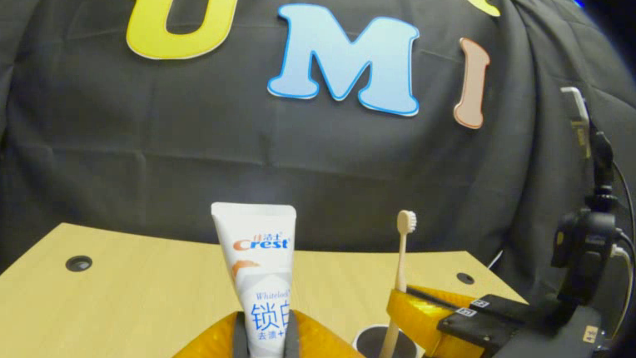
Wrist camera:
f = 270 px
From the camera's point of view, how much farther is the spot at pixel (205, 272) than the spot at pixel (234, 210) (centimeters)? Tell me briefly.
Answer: by 33.1 cm
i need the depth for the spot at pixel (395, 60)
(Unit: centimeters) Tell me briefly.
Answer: Somewhere near 69.8 cm.
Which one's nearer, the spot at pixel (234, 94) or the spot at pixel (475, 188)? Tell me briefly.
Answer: The spot at pixel (234, 94) is closer.
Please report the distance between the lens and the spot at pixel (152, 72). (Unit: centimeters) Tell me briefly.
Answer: Estimated at 57.2 cm.
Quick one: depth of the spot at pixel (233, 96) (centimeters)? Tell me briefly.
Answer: It's about 65.1 cm away.
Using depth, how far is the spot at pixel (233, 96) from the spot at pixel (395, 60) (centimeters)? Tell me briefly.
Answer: Roughly 48.9 cm.
